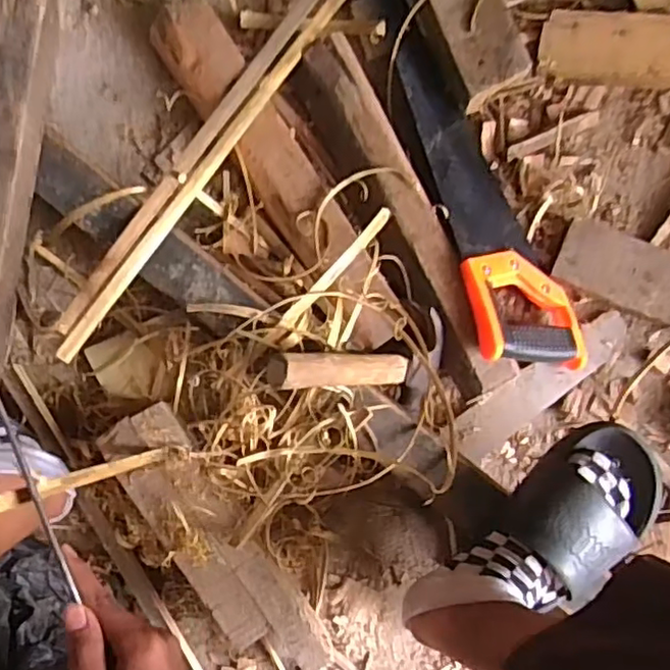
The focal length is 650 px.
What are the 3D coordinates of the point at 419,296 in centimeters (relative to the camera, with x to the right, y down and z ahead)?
(8.2, -2.9, 67.9)

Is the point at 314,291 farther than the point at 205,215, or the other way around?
the point at 205,215

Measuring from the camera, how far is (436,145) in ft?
2.295

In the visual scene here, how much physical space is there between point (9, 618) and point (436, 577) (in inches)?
17.06

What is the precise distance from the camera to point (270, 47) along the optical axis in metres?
0.693

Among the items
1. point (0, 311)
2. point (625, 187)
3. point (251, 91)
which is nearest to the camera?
point (0, 311)

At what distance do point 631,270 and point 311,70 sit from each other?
0.376m

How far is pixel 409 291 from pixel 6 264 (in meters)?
0.385

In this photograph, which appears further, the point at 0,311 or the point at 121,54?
the point at 121,54

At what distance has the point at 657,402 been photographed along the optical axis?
72.3 cm

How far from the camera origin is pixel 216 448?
0.598m

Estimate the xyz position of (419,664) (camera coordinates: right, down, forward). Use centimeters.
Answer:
(9.8, 37.5, 67.6)

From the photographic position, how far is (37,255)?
0.674m

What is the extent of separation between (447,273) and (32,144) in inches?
15.76

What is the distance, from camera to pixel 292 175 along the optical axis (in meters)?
0.677

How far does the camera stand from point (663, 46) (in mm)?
745

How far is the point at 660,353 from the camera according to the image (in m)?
0.721

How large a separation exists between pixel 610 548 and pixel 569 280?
0.281 meters

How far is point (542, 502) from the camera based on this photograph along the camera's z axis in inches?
23.80

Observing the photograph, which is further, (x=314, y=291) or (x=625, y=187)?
(x=625, y=187)

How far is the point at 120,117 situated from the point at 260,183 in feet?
0.531

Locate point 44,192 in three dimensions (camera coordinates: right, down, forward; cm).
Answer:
(-27.7, -12.6, 64.3)

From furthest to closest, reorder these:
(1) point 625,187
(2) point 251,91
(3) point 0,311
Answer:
(1) point 625,187
(2) point 251,91
(3) point 0,311
